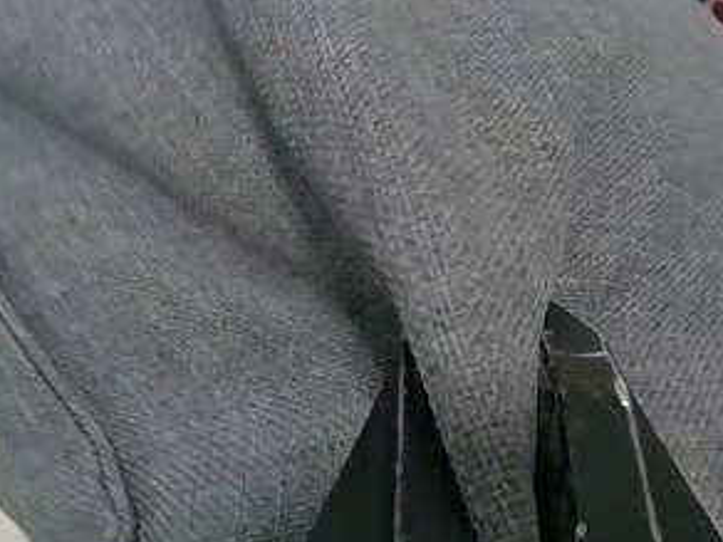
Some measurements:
In camera coordinates, point (501,120) has a depth of 0.12 meters.
In camera coordinates, point (315,417) has a depth of 0.11 meters.
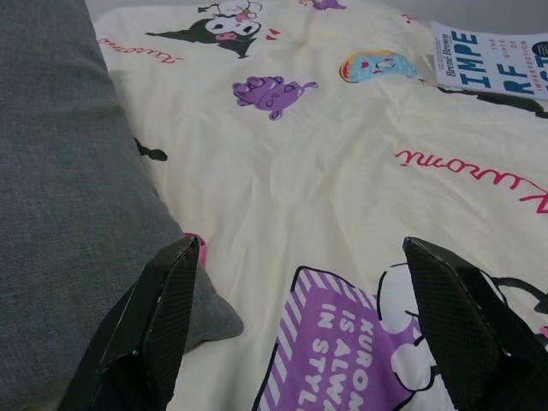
In camera coordinates, point (405,169) has a depth of 0.35 meters.
In camera coordinates, point (31,269) has a depth of 0.18 meters.
